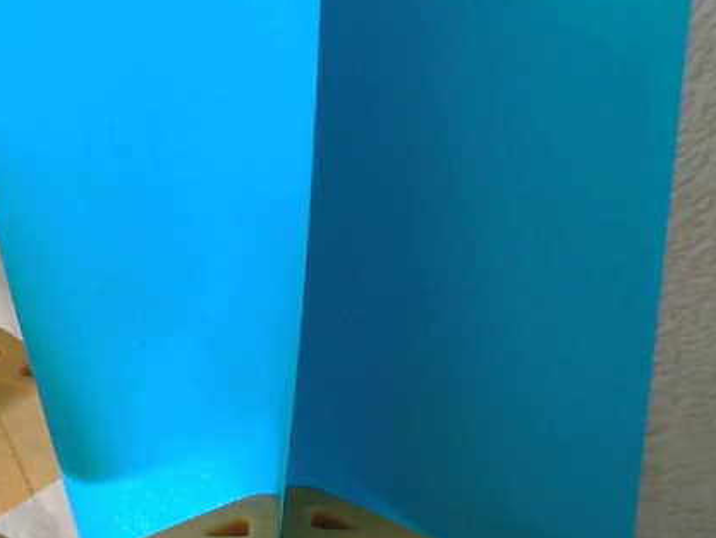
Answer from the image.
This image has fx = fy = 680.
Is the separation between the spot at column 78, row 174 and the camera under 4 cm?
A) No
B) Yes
A
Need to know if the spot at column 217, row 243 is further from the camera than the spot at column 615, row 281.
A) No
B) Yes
B
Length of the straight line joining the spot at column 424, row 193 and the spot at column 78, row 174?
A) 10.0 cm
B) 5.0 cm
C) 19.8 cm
B
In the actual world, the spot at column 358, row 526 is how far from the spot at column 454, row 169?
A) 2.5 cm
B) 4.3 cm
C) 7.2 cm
B
